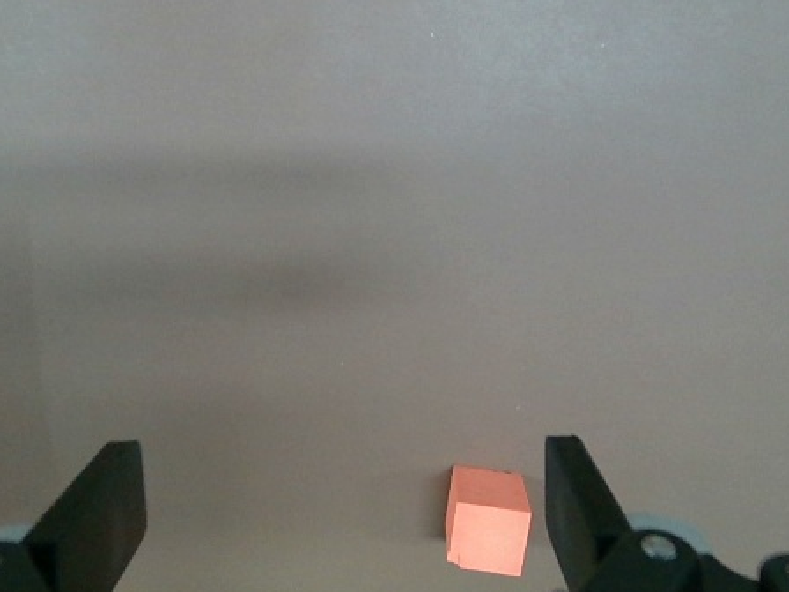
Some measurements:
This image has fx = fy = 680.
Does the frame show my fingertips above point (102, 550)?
yes
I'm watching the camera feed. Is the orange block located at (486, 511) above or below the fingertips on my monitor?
below
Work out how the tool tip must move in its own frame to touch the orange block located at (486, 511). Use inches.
3.6 inches to the right, 9.4 inches down, 14.2 inches forward
